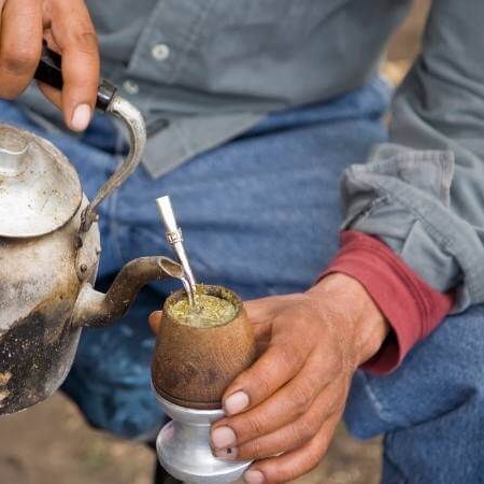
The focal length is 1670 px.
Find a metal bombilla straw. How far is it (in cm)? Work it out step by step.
Pixel: (176, 245)
Endpoints: (162, 196), (195, 308)
Size in pixels = sqrt((195 - 162)**2 + (308 - 196)**2) = 117 px
True size ~ 8.5 cm
Depth = focal length * true size / size in pixels = 1670 * 8.5 / 117 = 121.3 cm
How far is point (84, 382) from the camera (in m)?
1.696
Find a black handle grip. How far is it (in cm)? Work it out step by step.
Pixel: (56, 81)
Endpoints: (38, 62), (111, 100)
Size in pixels = sqrt((111 - 38)**2 + (100 - 62)**2) = 82 px
True size ~ 6.4 cm
Depth = focal length * true size / size in pixels = 1670 * 6.4 / 82 = 130.3 cm
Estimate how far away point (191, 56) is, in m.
1.623
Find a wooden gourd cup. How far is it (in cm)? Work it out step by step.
Pixel: (201, 354)
Endpoints: (170, 401), (238, 297)
Size in pixels = sqrt((238 - 170)**2 + (401 - 297)**2) = 124 px
True size ~ 9.0 cm
Depth = focal length * true size / size in pixels = 1670 * 9.0 / 124 = 121.2 cm
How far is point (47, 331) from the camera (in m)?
1.242
